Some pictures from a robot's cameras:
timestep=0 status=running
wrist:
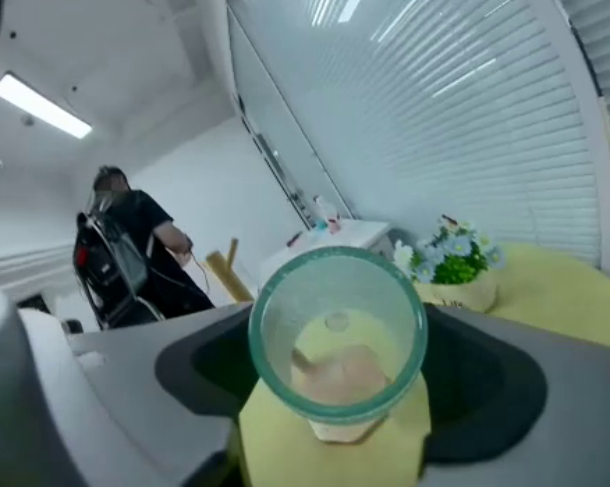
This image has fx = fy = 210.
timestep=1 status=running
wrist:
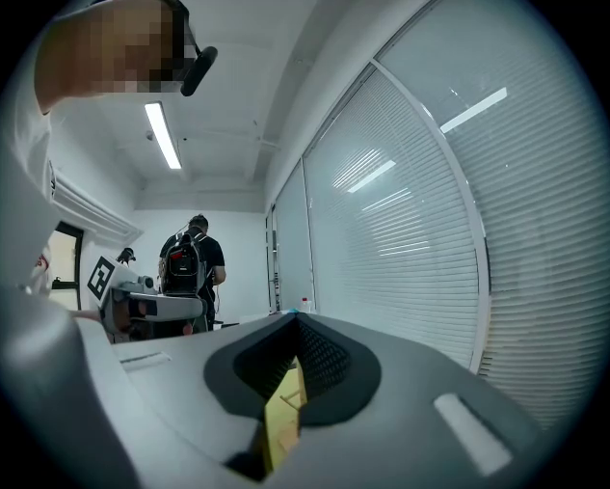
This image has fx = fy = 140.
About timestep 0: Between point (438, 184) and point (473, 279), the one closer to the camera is point (473, 279).
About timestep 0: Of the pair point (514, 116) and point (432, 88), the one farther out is point (432, 88).
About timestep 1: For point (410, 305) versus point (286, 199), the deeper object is point (286, 199).
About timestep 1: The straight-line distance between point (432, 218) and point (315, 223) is 34.5 in.
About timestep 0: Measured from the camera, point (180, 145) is 107.7 in away.
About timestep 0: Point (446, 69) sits 10.1 in from the camera.
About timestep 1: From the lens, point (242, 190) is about 123.9 in away.
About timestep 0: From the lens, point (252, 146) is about 115.1 in away.
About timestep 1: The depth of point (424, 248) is 18.6 in.
